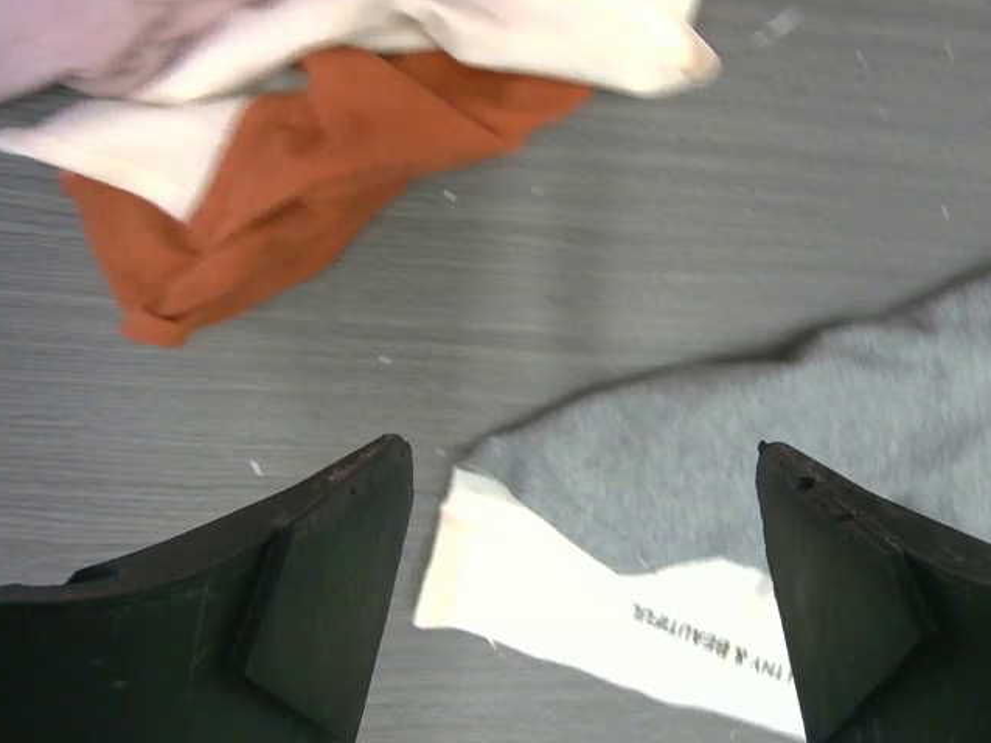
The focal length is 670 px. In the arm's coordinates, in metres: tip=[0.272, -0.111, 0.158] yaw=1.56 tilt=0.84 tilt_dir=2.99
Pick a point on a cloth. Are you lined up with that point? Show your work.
Cloth: pixel (330, 148)
Where the gripper would land if it went straight down: (532, 401)
Offset right in the picture ≈ -0.073 m
Offset up in the picture ≈ 0.092 m
Picture right, in the arm's axes = (cos(yaw), sin(yaw)) = (cos(1.56), sin(1.56)) = (0.011, 1.000)
Picture up, in the arm's axes = (-sin(yaw), cos(yaw)) = (-1.000, 0.011)
Move = offset right × picture right + offset up × picture up = -0.073 × (0.011, 1.000) + 0.092 × (-1.000, 0.011) = (-0.093, -0.072) m
Goal = tip + move = (0.272, -0.111) + (-0.093, -0.072) = (0.179, -0.183) m
Distance to move = √((-0.093)² + (-0.072)²) = 0.118 m
Lined up (within 0.02 m)? 0.118 ≥ 0.02, so no
